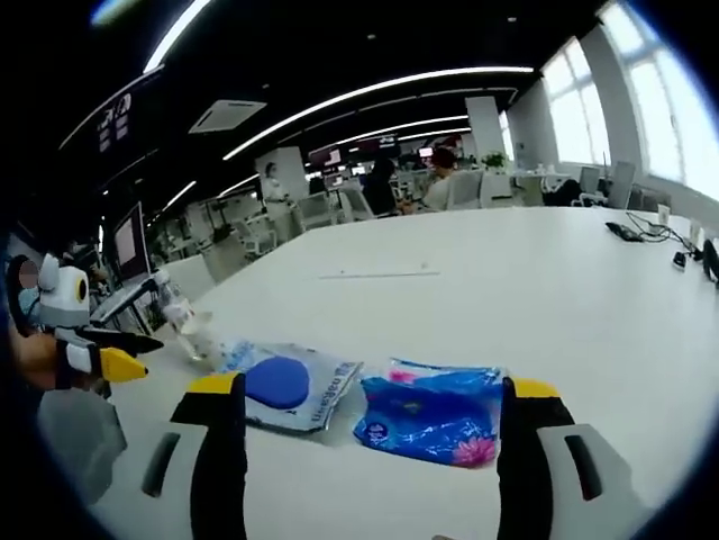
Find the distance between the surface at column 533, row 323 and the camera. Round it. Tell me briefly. Estimated at 26cm.
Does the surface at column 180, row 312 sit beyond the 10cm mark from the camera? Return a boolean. true
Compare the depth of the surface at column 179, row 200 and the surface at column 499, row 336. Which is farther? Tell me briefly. The more distant is the surface at column 179, row 200.
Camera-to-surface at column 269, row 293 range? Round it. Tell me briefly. I'd estimate 57cm.
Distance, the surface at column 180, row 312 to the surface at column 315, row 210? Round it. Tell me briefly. Best guess: 286cm.
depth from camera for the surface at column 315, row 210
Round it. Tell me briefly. Estimated at 299cm.
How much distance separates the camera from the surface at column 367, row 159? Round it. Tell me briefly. Maybe 319cm.
